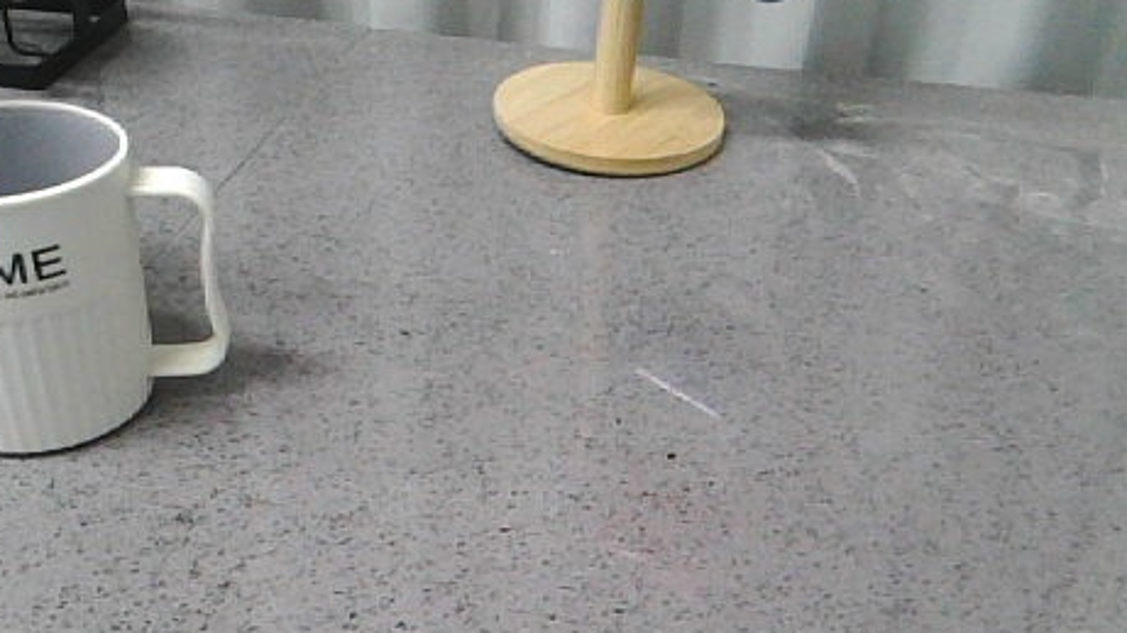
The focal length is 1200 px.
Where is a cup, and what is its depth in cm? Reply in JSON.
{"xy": [67, 367], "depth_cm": 39.9}
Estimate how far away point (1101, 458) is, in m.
0.438
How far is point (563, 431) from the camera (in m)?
0.439
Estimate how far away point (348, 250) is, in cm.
54.4
